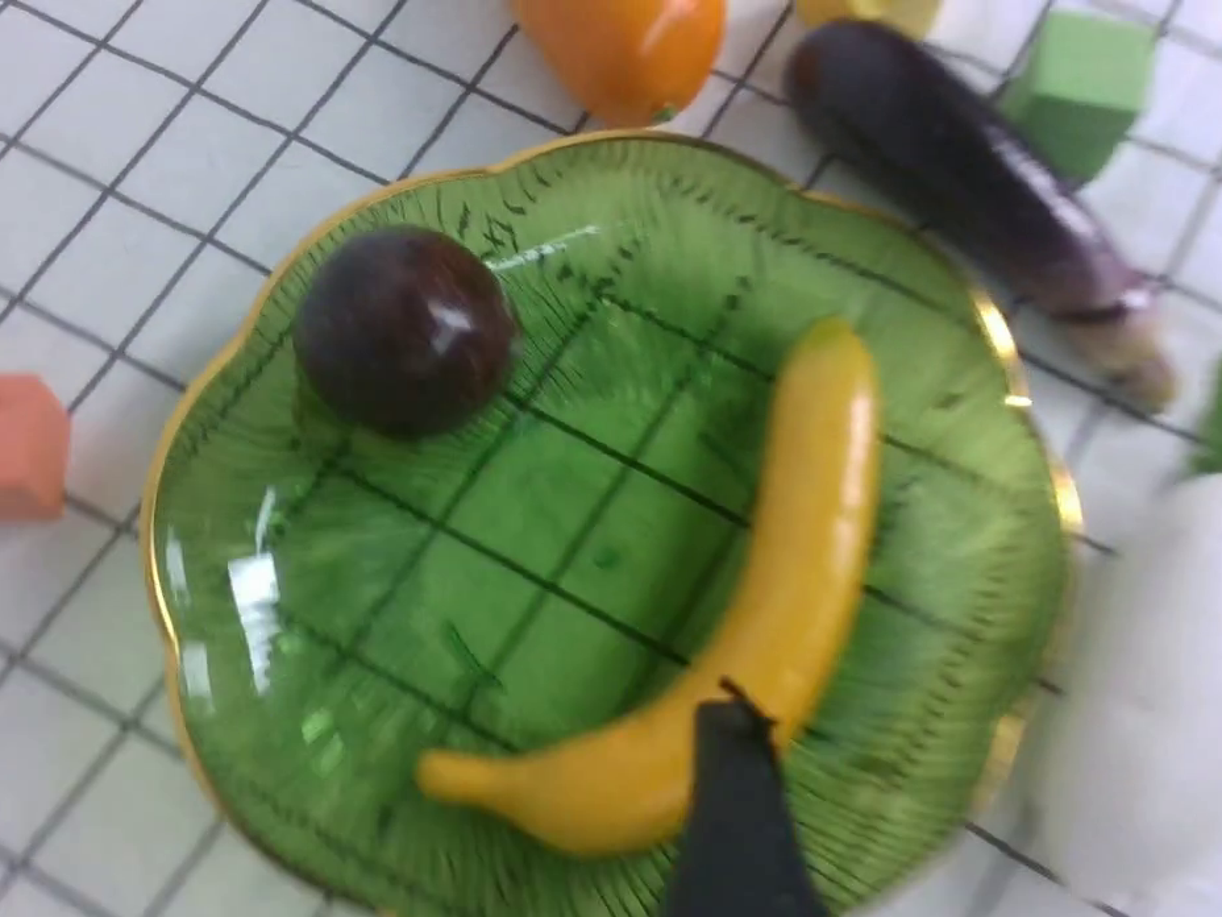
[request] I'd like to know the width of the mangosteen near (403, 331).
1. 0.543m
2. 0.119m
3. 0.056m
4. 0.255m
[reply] 3
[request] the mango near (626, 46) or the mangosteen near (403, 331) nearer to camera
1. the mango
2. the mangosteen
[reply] 2
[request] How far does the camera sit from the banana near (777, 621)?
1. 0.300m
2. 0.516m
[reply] 1
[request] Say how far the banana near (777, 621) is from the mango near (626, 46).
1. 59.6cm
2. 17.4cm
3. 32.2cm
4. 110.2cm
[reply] 2
